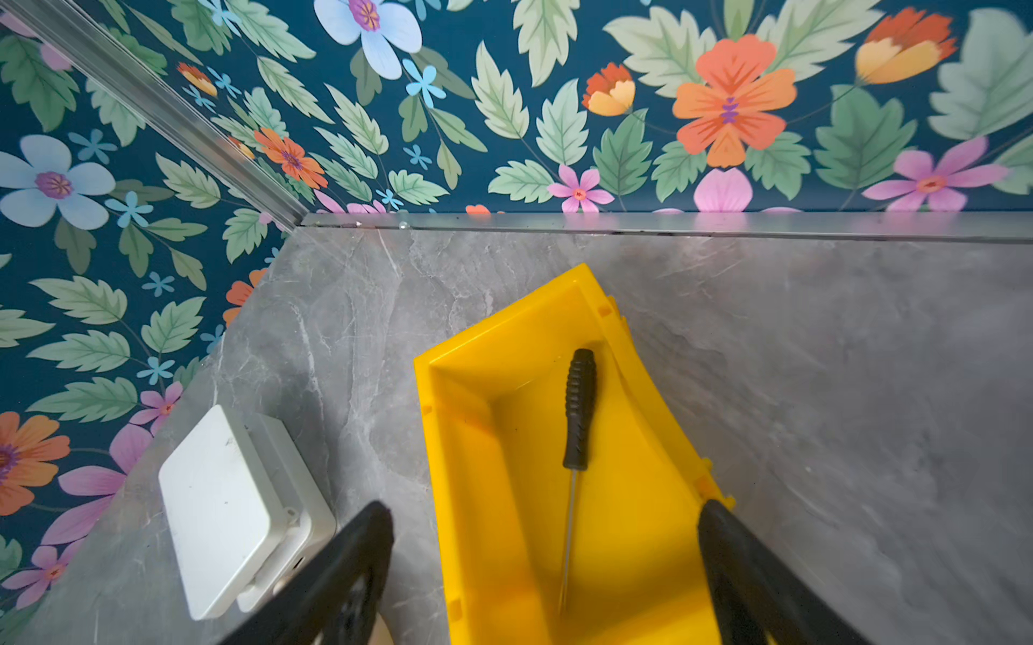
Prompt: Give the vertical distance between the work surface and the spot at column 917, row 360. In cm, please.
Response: 0.0 cm

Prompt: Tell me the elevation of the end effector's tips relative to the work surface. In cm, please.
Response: 14.9 cm

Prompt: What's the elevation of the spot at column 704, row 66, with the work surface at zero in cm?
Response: 10.3 cm

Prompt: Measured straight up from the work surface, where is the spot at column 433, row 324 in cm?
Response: 0.0 cm

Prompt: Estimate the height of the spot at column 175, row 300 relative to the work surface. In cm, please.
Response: 3.5 cm

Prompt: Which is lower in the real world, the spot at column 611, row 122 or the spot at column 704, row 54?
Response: The spot at column 611, row 122

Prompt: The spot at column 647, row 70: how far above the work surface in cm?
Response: 10.7 cm

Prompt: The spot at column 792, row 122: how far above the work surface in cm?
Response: 6.1 cm

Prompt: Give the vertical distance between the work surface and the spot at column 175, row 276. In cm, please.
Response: 5.1 cm

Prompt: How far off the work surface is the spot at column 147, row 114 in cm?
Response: 17.1 cm

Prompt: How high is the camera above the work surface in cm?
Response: 24.8 cm

